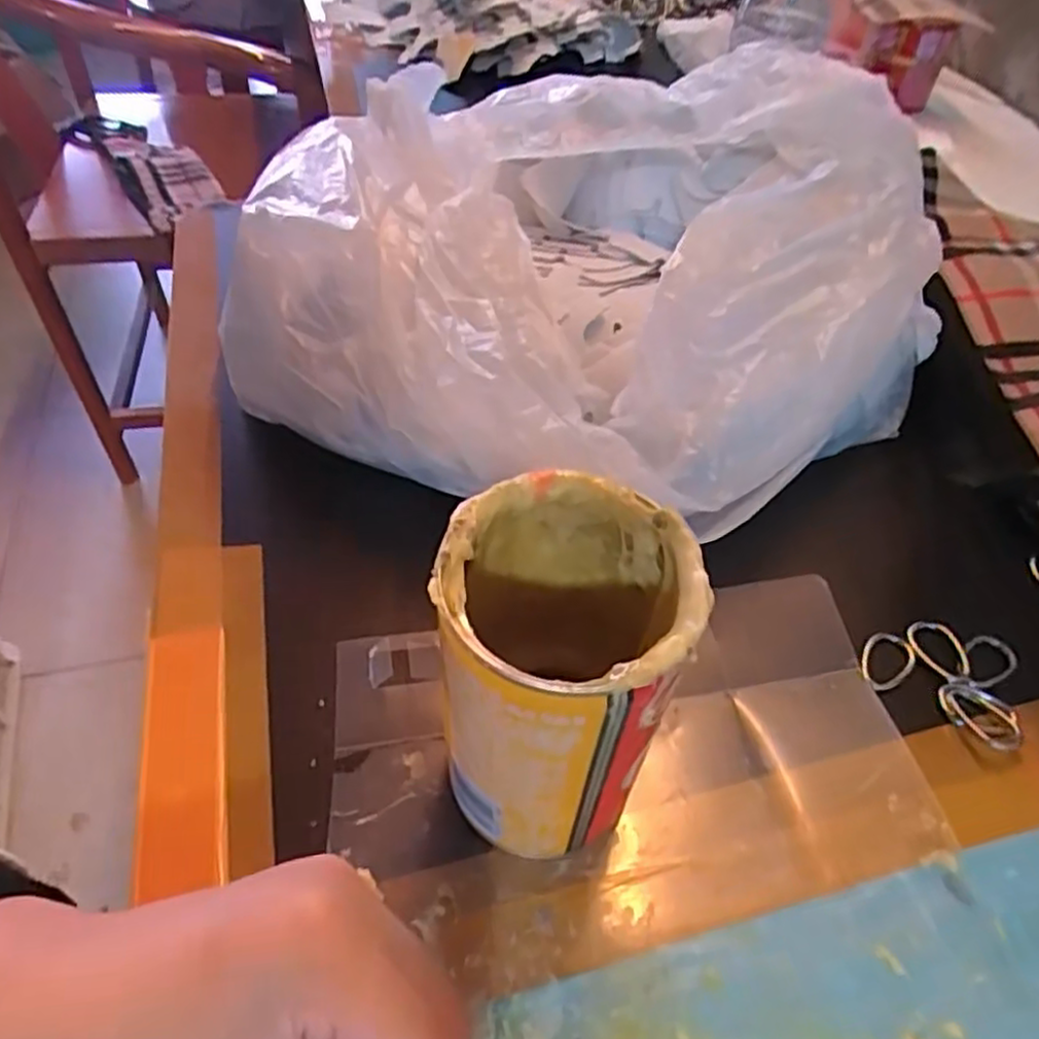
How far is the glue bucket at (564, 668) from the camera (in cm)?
21.6
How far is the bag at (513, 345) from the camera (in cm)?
37.3
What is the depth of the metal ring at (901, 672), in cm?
29.6
